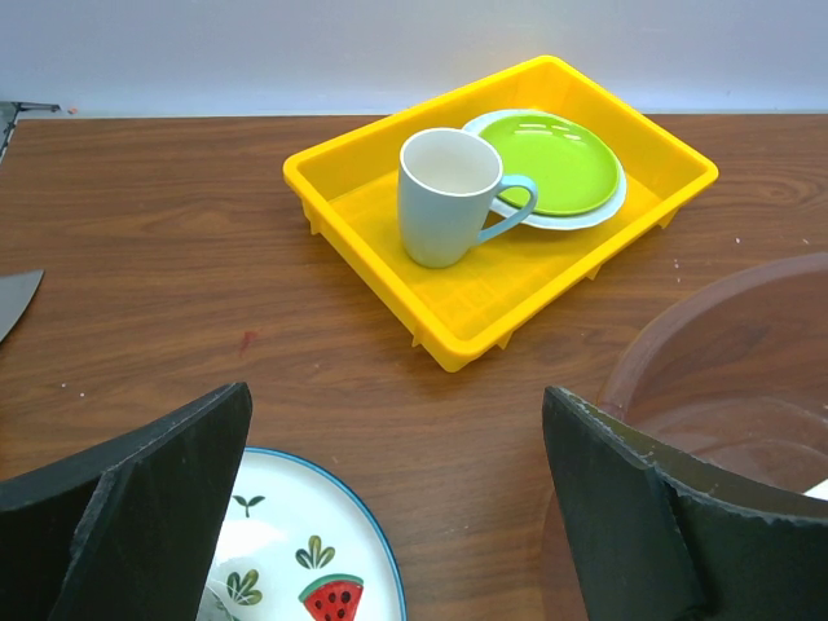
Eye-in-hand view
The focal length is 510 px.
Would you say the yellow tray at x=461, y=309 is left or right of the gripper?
right

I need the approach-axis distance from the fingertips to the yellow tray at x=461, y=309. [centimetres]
22.3 cm

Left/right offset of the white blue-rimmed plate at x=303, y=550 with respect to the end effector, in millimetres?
left by 61 mm

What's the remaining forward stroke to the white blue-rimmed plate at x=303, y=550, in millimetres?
12 mm

